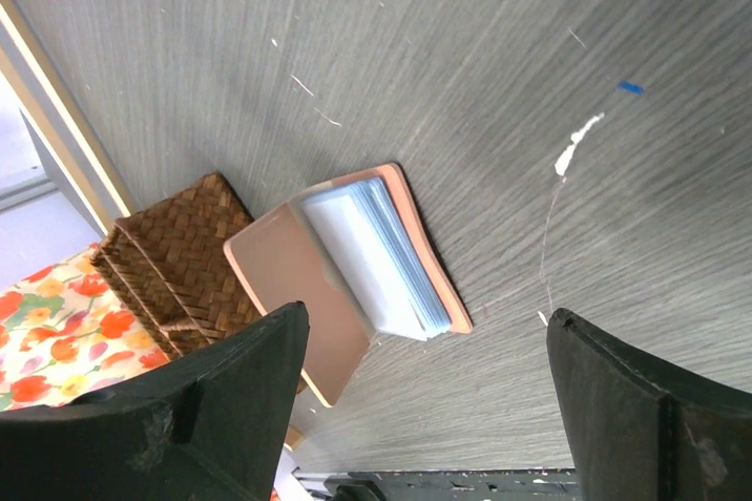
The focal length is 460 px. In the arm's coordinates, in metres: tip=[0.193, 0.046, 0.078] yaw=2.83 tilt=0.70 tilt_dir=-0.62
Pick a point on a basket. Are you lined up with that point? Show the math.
Basket: pixel (160, 264)
Going straight down, the gripper lands at: (528, 217)
Gap right in the picture ≈ -0.232 m
Gap up in the picture ≈ -0.094 m
Picture right, in the arm's axes = (cos(yaw), sin(yaw)) = (cos(2.83), sin(2.83)) = (-0.952, 0.307)
Picture up, in the arm's axes = (-sin(yaw), cos(yaw)) = (-0.307, -0.952)
Move = gap right * picture right + gap up * picture up = -0.232 * (-0.952, 0.307) + (-0.094) * (-0.307, -0.952) = (0.250, 0.018) m
Goal = tip + move = (0.193, 0.046) + (0.250, 0.018) = (0.443, 0.064) m
Distance to move = sqrt(0.250^2 + 0.018^2) = 0.251 m
Lined up (within 0.02 m)? 0.251 >= 0.02, so no
